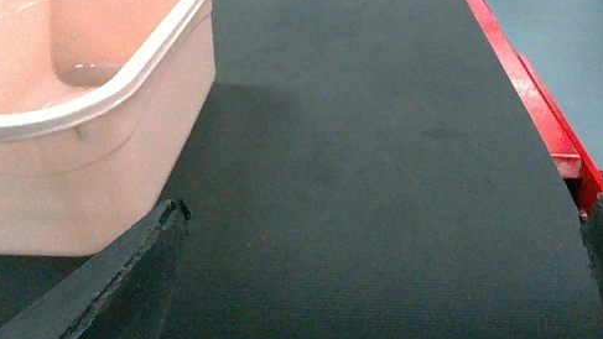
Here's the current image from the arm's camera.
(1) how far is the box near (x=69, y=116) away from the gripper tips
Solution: approx. 22.4 cm
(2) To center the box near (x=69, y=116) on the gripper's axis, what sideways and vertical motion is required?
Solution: left: 15.4 cm; down: 6.9 cm
